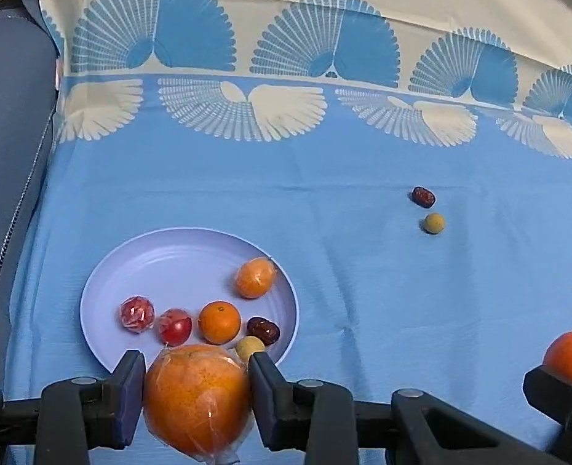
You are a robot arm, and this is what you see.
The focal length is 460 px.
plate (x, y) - <114, 271>
